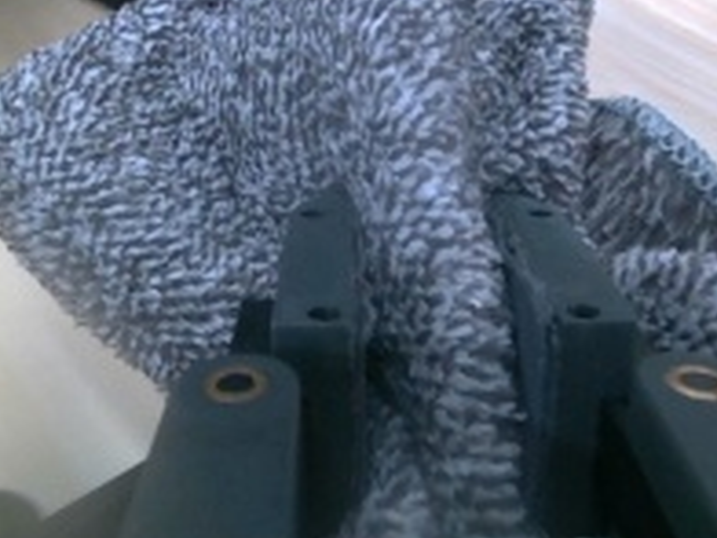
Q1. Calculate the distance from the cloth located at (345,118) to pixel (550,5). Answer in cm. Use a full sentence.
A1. The 3D distance between the cloth located at (345,118) and pixel (550,5) comes to 3.1 centimetres.

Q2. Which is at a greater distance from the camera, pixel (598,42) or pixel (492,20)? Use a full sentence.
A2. When pixel (598,42) and pixel (492,20) are compared by camera distance, the farther is pixel (598,42).

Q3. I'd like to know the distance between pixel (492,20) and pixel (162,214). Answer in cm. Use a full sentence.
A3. Pixel (492,20) and pixel (162,214) sit about 4.9 centimetres from each other.

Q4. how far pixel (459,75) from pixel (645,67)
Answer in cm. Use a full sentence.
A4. Measured in 3D, the distance from pixel (459,75) to pixel (645,67) is 11.7 centimetres.

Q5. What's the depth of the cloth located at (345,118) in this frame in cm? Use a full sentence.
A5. The distance between the lens and the cloth located at (345,118) is 9.5 centimetres.

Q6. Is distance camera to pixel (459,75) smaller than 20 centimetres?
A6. yes

